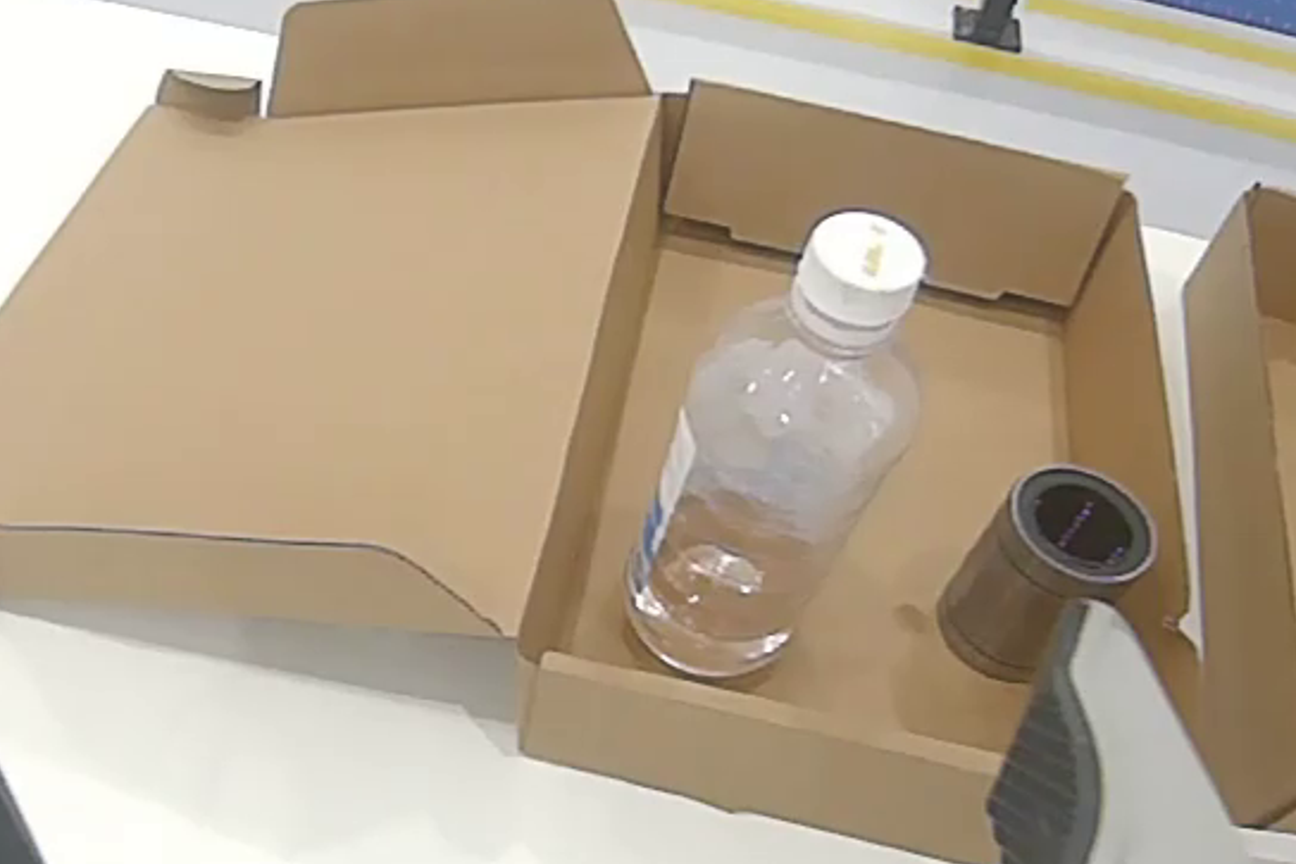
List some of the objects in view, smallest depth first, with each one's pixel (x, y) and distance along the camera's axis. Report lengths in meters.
clear plastic bottle: [801, 408], 0.316 m
dark brown cylinder: [1063, 534], 0.402 m

